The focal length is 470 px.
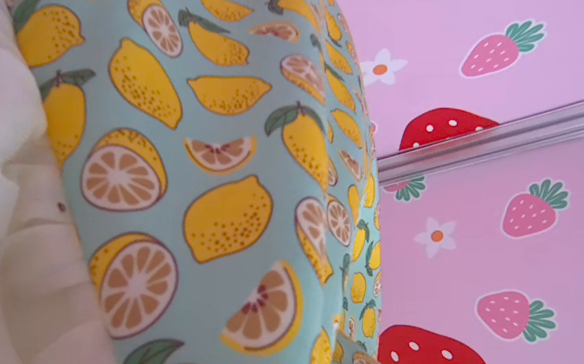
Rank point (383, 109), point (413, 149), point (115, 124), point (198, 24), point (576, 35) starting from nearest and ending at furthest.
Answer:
1. point (115, 124)
2. point (198, 24)
3. point (576, 35)
4. point (383, 109)
5. point (413, 149)

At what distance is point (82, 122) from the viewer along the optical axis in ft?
0.376

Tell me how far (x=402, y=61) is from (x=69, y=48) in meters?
0.559

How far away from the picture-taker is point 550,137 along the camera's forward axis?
726 millimetres

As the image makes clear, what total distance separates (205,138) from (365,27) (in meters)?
0.500

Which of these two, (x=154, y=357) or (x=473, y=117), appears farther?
(x=473, y=117)

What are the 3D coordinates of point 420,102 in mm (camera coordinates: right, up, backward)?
(173, 97, -704)

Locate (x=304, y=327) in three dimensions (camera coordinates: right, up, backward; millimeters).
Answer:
(2, -29, -96)

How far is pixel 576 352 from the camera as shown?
1.999ft

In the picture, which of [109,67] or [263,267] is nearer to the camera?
[263,267]

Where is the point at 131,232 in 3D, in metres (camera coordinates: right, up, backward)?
(-0.037, -0.011, -0.103)

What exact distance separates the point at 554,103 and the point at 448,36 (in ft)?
0.692

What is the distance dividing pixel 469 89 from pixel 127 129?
0.636 m

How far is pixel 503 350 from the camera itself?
0.644 metres

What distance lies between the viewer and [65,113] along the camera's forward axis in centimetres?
11.5

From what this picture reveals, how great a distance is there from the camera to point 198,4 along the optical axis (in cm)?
17.2

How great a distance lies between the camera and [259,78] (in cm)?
15.4

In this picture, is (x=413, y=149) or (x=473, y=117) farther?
(x=413, y=149)

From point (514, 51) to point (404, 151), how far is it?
0.714 feet

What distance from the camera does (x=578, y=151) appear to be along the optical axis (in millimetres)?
711

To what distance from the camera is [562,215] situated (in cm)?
68.5

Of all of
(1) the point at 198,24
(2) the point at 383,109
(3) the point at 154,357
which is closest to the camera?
(3) the point at 154,357

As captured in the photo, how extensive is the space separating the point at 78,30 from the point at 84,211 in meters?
0.052
